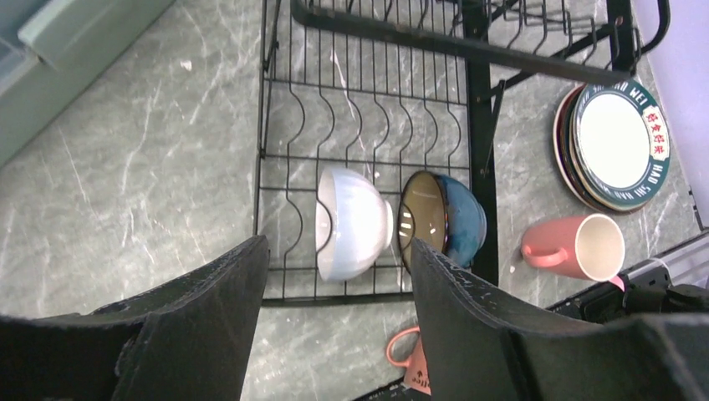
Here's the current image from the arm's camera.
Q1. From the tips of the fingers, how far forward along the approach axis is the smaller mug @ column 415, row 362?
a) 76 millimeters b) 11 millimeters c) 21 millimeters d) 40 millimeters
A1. d

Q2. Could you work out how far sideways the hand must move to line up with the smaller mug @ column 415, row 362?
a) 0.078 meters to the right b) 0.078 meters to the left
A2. a

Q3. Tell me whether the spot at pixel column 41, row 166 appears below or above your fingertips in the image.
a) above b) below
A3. a

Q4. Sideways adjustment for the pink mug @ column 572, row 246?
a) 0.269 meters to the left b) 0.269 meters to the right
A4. b

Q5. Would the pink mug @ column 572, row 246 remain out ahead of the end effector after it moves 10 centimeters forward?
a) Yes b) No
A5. a

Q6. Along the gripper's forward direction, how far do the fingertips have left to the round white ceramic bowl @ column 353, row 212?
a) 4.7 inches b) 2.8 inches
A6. a

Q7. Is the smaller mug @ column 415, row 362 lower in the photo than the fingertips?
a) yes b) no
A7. a

